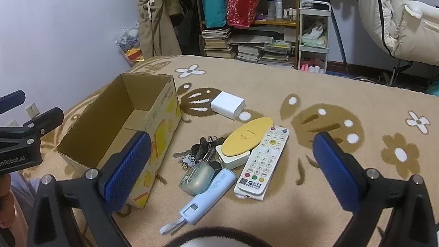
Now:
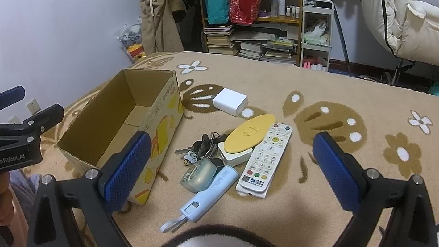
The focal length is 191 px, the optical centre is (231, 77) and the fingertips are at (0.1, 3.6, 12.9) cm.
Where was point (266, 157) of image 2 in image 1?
[264, 160]
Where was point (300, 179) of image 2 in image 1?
[297, 181]
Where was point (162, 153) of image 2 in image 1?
[160, 157]
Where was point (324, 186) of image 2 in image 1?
[323, 188]
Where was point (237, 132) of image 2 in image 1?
[235, 135]
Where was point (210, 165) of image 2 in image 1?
[208, 168]
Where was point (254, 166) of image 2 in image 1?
[252, 169]
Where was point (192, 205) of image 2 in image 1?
[191, 208]
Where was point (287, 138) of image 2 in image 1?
[284, 141]
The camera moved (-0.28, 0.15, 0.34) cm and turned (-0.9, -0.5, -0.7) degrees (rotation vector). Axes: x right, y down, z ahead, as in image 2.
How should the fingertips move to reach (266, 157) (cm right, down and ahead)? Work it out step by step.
In image 1: (264, 160)
Lens distortion: small
Corrected for the turn = (264, 160) rotated by (0.9, 0.5, 0.7) degrees = (264, 157)
Disparity in x = 264 - 266 = -2 px, too small to triangulate
Depth ≈ 27.8 cm
Right of the camera ≈ 5.5 cm
Down from the camera ≈ 12.6 cm
From the fingertips = (right, down, depth) - fingertips = (5.5, 12.6, 27.8) - (0.1, 3.6, 12.9) = (5.4, 9.0, 14.9) cm
Would the fingertips close on that exact spot? no
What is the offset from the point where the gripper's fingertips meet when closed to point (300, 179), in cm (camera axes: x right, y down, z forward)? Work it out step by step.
In image 1: (297, 181)
Lens distortion: too large to triangulate
Depth ≈ 26.5 cm
Right of the camera ≈ 11.1 cm
Down from the camera ≈ 16.5 cm
From the fingertips = (right, down, depth) - fingertips = (11.1, 16.5, 26.5) - (0.1, 3.6, 12.9) = (11.0, 12.9, 13.6) cm
Would the fingertips close on that exact spot? no
